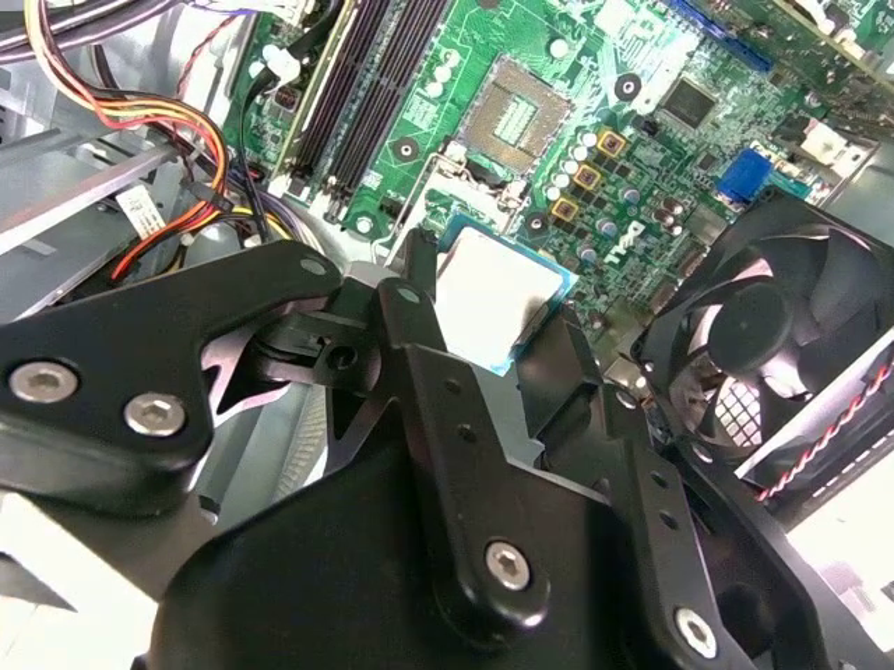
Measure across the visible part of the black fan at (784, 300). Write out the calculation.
Real span ≈ 9.3 cm
Edges: (665, 411), (858, 233)
Span in the image = √((858 - 665)² + (411 - 233)²) = 263 px
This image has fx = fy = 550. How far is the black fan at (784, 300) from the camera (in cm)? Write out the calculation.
Distance from the camera = focal length × real span / span in the image = 550 × 9.3 / 263 = 19.4 cm
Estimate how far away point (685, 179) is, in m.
0.27
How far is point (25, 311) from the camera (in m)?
0.20
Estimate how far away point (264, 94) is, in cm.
24.6
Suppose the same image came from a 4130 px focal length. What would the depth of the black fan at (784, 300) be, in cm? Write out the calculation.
Distance from the camera = focal length × real span / span in the image = 4130 × 9.3 / 263 = 146.0 cm
